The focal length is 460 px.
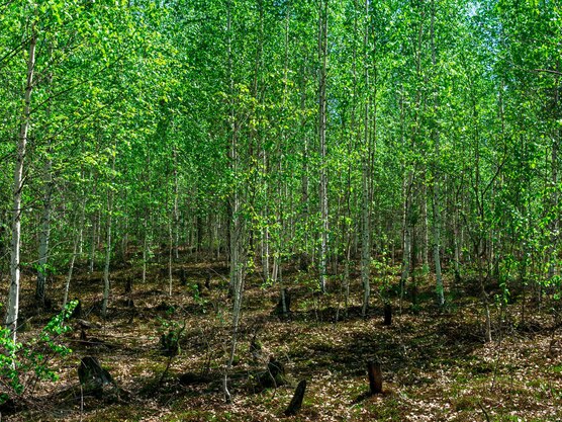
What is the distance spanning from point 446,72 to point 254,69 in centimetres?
1060

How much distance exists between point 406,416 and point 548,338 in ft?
24.0

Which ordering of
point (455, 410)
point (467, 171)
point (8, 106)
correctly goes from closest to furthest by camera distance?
point (455, 410)
point (8, 106)
point (467, 171)

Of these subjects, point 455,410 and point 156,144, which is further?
point 156,144

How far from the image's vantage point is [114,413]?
10.5 meters

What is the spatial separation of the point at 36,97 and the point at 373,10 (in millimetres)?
19716

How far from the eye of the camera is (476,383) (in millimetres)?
11186

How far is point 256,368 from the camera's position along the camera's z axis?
1311 cm

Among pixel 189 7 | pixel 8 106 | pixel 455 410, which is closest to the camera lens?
pixel 455 410

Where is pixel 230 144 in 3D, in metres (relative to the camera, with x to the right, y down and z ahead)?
(-2.49, -3.33, 23.20)

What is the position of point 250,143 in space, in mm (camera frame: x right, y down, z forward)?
(-907, -1996, 13703)

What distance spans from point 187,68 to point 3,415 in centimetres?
2153

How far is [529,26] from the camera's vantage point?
17.0m

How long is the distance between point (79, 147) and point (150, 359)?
431 inches

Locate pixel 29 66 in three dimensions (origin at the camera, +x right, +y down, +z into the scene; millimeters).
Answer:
(-6301, -3626, 11747)

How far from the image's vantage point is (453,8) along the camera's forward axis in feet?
82.3

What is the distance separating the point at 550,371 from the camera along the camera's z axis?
11313mm

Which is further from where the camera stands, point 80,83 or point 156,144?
point 156,144

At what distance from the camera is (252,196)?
13139 millimetres

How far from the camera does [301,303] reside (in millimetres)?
20301

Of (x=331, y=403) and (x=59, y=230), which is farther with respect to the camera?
(x=59, y=230)

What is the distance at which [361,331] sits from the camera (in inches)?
679

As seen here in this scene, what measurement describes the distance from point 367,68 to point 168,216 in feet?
55.6
